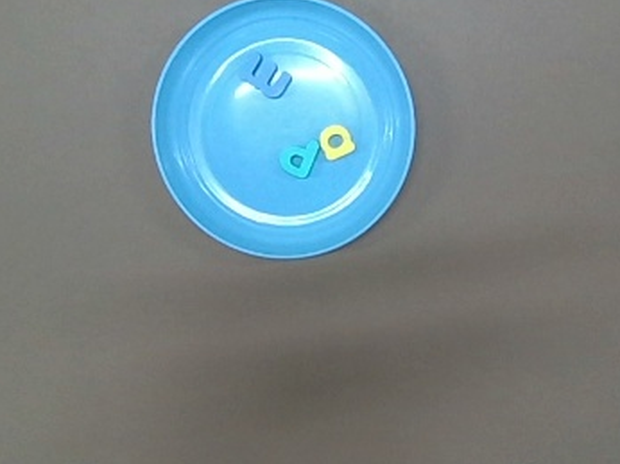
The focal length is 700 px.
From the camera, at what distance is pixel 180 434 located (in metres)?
0.591

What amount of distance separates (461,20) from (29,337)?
43.1cm

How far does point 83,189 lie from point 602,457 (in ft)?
1.589

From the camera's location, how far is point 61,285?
575 millimetres

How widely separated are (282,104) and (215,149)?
0.062 meters

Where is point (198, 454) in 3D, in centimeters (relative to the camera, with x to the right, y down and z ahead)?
(-9.4, 18.7, 59.3)

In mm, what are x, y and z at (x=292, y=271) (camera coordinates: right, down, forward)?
(-13, 32, 564)

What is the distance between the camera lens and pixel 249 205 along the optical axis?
0.552 m

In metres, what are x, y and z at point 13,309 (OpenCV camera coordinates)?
(-0.242, 0.063, 0.580)

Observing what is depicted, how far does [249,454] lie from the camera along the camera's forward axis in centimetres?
59.1

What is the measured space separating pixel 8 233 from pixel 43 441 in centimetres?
17.8

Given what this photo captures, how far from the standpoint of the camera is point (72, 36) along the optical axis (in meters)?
0.543

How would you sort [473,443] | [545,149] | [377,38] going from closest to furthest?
[377,38] → [545,149] → [473,443]

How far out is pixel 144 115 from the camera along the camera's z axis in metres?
0.550

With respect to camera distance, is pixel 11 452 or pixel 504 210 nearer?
pixel 504 210

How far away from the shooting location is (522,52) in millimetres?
528

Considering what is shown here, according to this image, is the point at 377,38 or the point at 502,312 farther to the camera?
the point at 502,312

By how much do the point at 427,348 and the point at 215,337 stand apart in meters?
0.174

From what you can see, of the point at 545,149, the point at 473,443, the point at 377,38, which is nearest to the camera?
the point at 377,38

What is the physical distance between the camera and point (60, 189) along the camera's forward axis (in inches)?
22.14

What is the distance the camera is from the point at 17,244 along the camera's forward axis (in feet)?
1.874

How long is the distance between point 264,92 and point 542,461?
0.383 m
